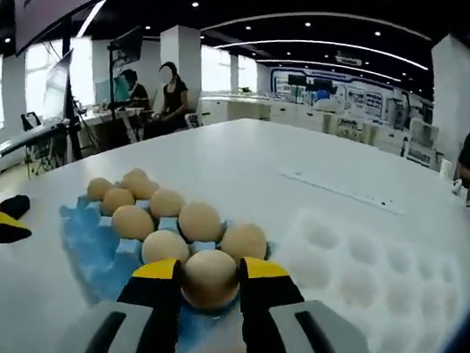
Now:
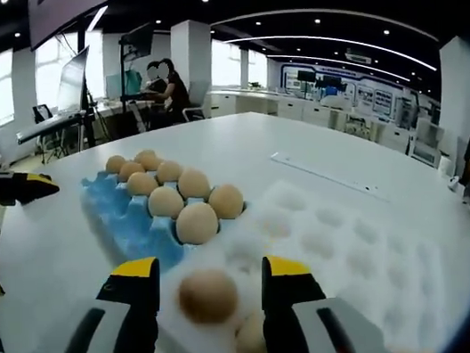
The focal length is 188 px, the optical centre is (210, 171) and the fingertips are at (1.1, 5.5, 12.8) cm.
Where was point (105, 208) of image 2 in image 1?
[88, 250]
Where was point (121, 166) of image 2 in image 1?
[105, 192]
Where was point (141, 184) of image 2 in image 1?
[131, 223]
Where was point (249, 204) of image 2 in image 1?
[275, 245]
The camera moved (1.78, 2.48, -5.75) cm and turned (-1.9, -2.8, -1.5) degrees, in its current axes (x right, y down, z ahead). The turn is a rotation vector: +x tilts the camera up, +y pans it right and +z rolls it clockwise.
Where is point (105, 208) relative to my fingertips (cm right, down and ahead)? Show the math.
Same point in image 1: (88, 250)
Lens distortion: too large to triangulate
Estimated depth: about 21.2 cm
Right of the camera: about -13.5 cm
Down from the camera: about 4.8 cm
From the fingertips = (right, down, depth) - fingertips = (-13.5, 4.8, 21.2) - (1.1, 5.5, 12.8) = (-14.6, -0.7, 8.4) cm
Would closing now pinch that exact spot? no
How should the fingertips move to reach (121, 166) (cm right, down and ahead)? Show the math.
Same point in image 1: (105, 192)
Lens distortion: too large to triangulate
Estimated depth: about 28.1 cm
Right of the camera: about -14.5 cm
Down from the camera: about -0.8 cm
From the fingertips = (right, down, depth) - fingertips = (-14.5, -0.8, 28.1) - (1.1, 5.5, 12.8) = (-15.6, -6.3, 15.3) cm
Would closing now pinch that exact spot? no
